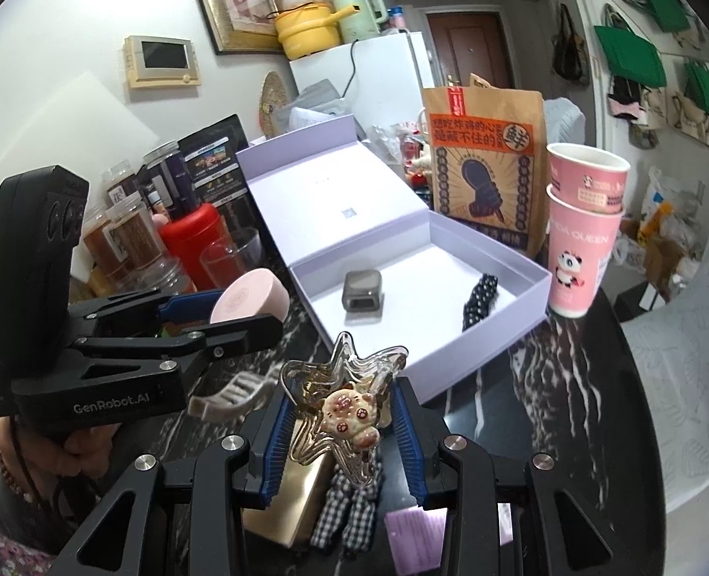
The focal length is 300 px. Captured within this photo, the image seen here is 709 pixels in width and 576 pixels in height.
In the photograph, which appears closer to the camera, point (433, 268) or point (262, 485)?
point (262, 485)

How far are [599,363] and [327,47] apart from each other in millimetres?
1197

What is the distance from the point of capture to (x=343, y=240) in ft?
1.303

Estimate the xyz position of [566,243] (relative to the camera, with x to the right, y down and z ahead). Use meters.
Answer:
(0.202, -0.045, 0.235)

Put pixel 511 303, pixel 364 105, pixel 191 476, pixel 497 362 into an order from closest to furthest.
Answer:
1. pixel 191 476
2. pixel 511 303
3. pixel 497 362
4. pixel 364 105

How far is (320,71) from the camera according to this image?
0.906 m

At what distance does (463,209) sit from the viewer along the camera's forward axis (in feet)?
1.271

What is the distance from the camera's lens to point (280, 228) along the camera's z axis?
41.4 cm

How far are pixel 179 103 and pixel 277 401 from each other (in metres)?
0.795

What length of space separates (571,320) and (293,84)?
1.326 metres

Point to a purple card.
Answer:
(421, 534)

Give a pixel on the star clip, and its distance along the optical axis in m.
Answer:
(345, 411), 0.089 m

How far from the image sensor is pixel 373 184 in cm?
45.4

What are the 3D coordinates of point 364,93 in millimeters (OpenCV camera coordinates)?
(41, -710, 941)

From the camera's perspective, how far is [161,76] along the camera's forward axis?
0.461 metres

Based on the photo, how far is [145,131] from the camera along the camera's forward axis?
43.4 centimetres

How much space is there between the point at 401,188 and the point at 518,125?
0.215 metres

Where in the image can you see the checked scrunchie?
(345, 514)

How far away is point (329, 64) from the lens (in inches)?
34.74

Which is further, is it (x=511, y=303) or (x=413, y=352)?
(x=413, y=352)
